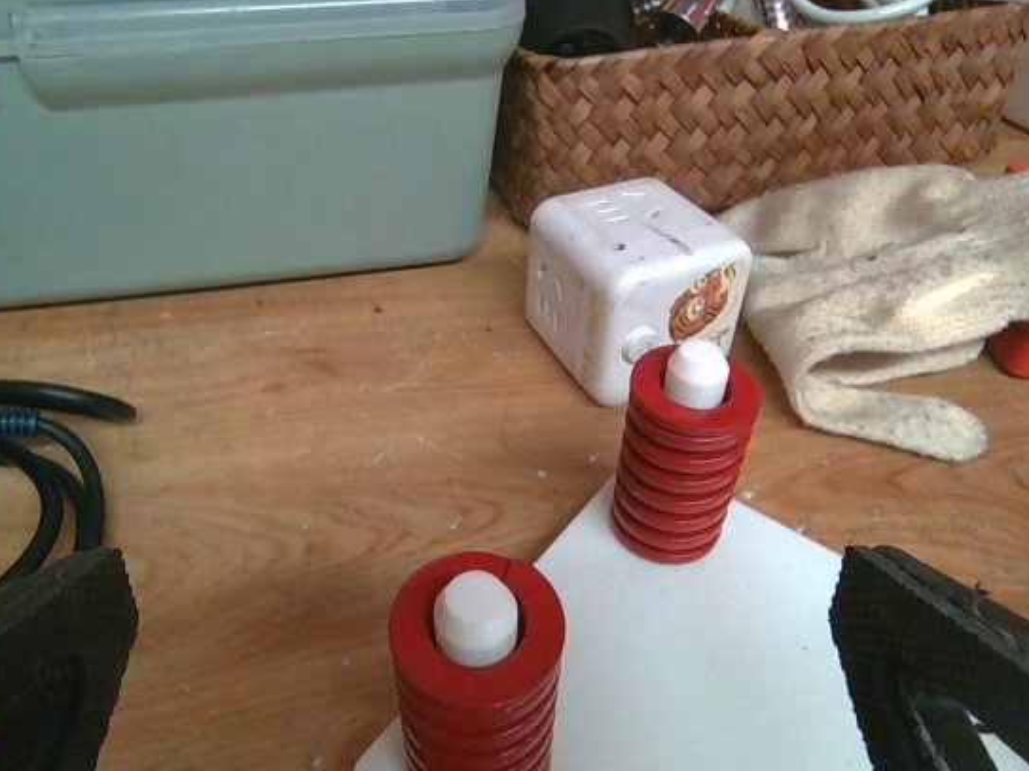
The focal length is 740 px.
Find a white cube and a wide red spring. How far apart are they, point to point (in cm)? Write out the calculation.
White cube: pixel (633, 273), depth ~ 22.7 cm
Wide red spring: pixel (472, 718), depth ~ 11.6 cm
Gap in the image plane ~ 9.2 cm
Depth gap = 22.7 - 11.6 = 11.1 cm
Straight-line distance = sqrt(gap in the image plane**2 + depth gap**2) = sqrt(9.2**2 + 11.1**2) = 14.4 cm
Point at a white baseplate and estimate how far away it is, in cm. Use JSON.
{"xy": [700, 665], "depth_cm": 17.1}
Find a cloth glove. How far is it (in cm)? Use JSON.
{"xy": [889, 269], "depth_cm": 25.9}
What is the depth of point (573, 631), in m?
0.178
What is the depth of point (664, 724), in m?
0.161
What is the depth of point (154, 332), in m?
0.295
